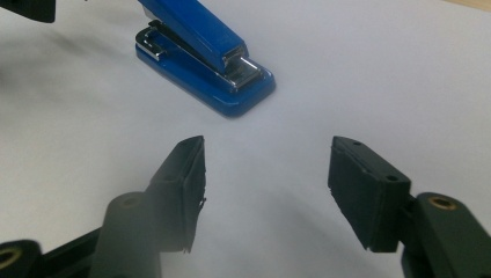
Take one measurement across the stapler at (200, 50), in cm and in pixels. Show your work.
Actual size ≈ 5.8 cm
Opposite edges: (175, 81), (224, 23)
Apparent size = sqrt((224 - 175)^2 + (81 - 23)^2) = 76 px
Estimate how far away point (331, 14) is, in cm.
25.4
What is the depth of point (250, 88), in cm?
17.6
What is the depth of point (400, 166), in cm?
14.3
